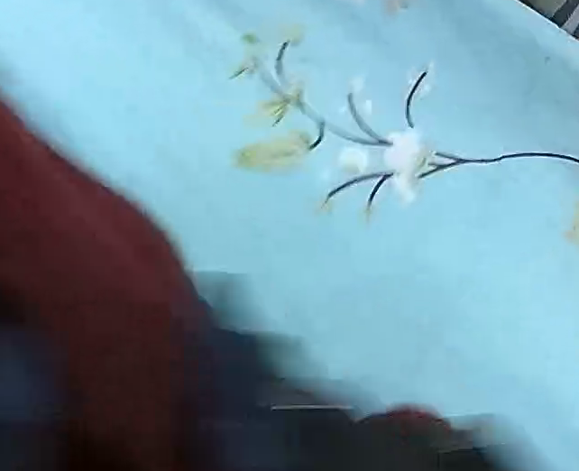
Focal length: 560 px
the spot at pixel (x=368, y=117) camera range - 22 centimetres.
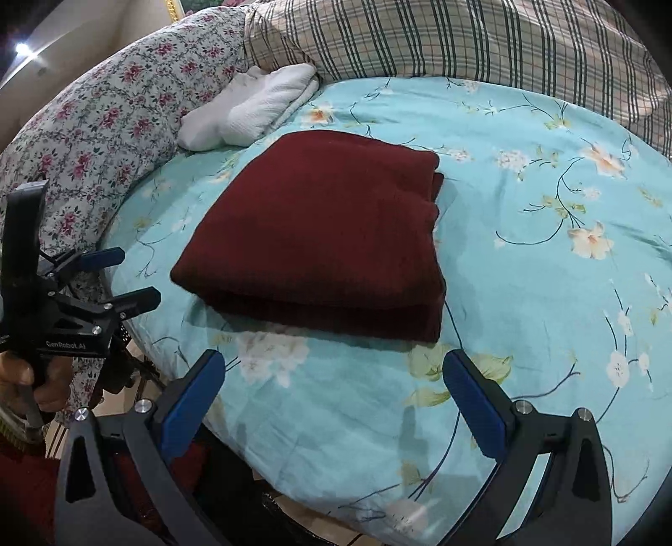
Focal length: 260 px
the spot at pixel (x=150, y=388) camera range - 91 centimetres.
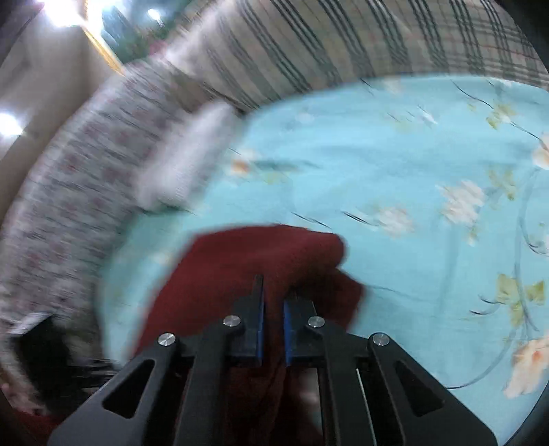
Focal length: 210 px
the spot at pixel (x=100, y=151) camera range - 41 centimetres.
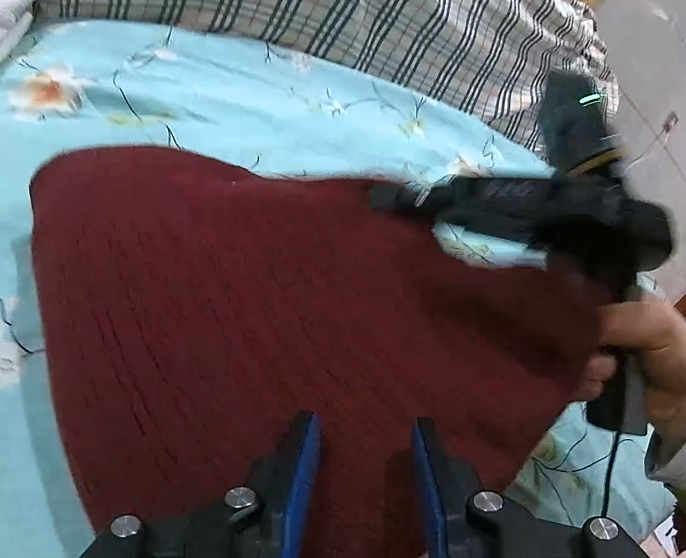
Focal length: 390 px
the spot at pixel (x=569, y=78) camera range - 17 centimetres.
